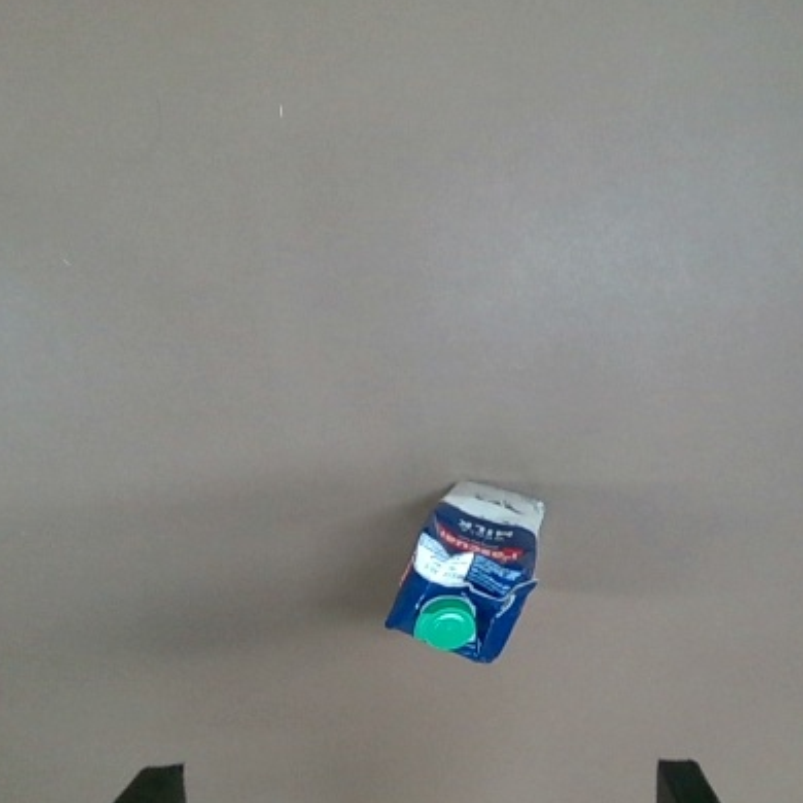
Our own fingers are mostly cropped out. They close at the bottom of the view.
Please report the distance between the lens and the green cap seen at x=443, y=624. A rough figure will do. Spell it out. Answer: Four hundred sixty-six millimetres.
